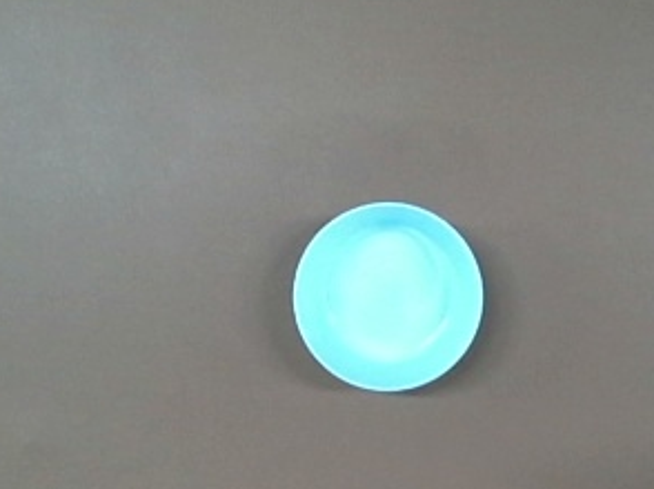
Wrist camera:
[request] Determine the physical width of the light blue bowl located at (x=388, y=294). A rough figure will do.
[reply] 12 centimetres
[request] How far is the light blue bowl located at (x=388, y=294) from where the picture was taken? A rough figure will do.
[reply] 59 centimetres
